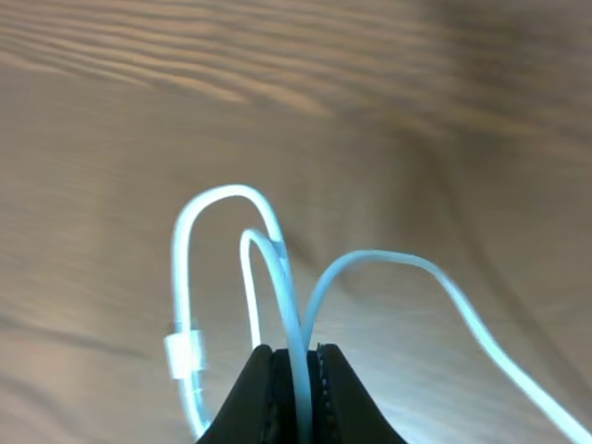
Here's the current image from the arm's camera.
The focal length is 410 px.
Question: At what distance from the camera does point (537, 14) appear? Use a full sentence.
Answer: Along the camera's viewing axis, point (537, 14) is 24.0 cm out.

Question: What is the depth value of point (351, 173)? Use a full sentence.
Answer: In this image, the depth of point (351, 173) is roughly 25.3 cm.

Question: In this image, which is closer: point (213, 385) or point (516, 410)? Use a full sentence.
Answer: Measured from the camera, the closer of point (213, 385) and point (516, 410) is point (516, 410).

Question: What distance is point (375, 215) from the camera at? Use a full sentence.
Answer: From where the picture was taken, point (375, 215) is about 24.7 cm away.

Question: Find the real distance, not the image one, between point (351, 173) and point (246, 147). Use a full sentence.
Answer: A straight line from point (351, 173) to point (246, 147) would be 7.3 cm long.

